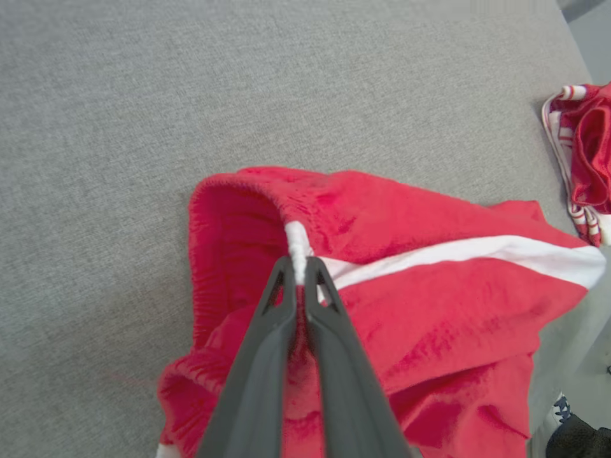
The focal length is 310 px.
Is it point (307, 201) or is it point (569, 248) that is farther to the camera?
point (569, 248)

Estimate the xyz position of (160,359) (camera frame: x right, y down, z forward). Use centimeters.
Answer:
(-6.8, 6.1, 14.3)

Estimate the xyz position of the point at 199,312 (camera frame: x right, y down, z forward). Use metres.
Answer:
(-0.051, 0.041, 0.150)

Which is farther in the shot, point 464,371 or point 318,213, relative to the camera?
point 464,371

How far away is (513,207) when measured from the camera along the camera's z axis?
0.24 m

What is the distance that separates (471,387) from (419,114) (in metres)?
0.19

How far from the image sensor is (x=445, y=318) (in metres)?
0.15

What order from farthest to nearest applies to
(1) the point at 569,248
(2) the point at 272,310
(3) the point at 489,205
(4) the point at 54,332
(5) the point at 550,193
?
(5) the point at 550,193, (3) the point at 489,205, (1) the point at 569,248, (4) the point at 54,332, (2) the point at 272,310

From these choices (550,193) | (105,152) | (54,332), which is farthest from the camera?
(550,193)

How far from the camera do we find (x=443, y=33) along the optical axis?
0.28 metres

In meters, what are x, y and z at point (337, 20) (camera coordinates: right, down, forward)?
(0.023, -0.152, 0.229)

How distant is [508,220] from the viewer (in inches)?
7.48

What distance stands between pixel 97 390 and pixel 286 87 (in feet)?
0.62

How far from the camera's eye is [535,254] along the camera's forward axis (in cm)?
18.5

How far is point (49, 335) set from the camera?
12.8 centimetres

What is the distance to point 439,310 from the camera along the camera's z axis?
153mm

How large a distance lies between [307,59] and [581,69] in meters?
0.41

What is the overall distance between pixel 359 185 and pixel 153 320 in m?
0.12

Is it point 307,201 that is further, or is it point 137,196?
point 137,196

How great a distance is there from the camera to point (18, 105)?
140 mm

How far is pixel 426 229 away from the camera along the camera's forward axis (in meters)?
0.16

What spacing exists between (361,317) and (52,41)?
0.20m
